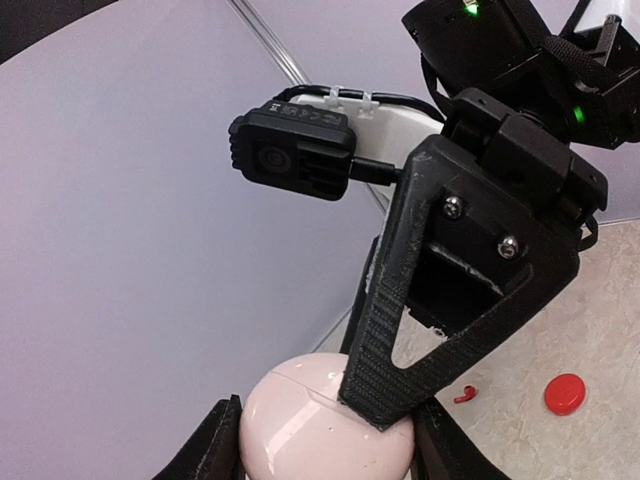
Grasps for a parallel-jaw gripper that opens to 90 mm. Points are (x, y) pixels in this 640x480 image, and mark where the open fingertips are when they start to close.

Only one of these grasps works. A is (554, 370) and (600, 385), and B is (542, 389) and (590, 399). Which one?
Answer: B

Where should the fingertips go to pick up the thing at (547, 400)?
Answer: [[537, 407], [594, 384]]

